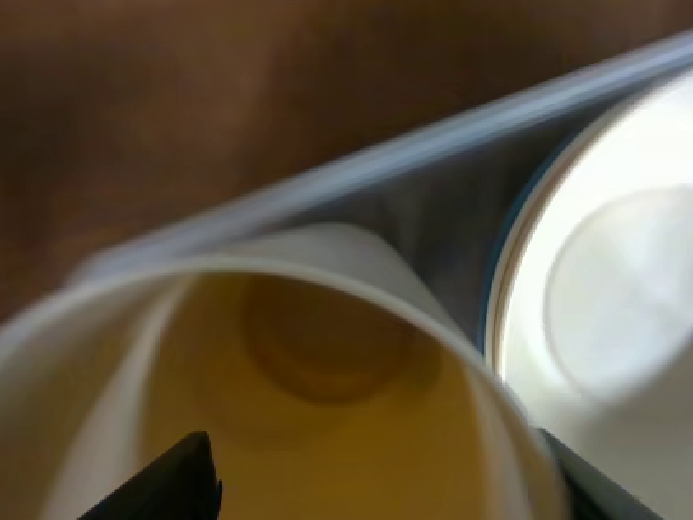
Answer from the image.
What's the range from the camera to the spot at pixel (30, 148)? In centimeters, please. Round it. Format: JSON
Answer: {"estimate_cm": 24}
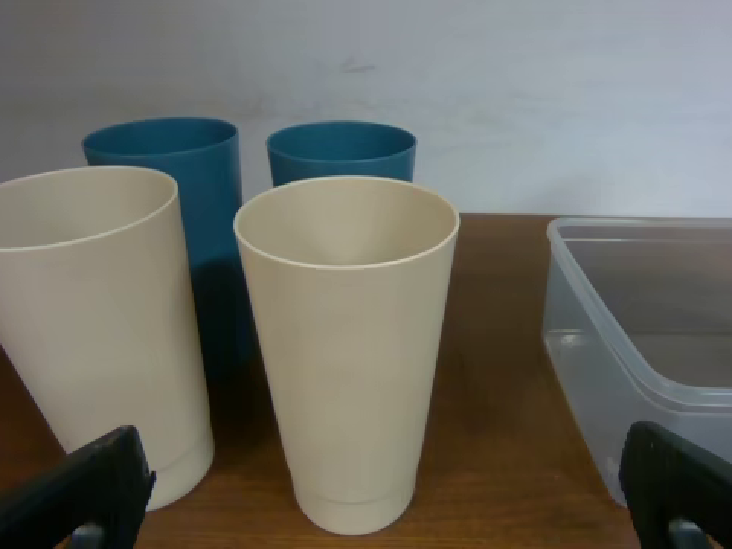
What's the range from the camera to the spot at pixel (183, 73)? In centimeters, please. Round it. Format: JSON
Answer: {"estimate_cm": 57}
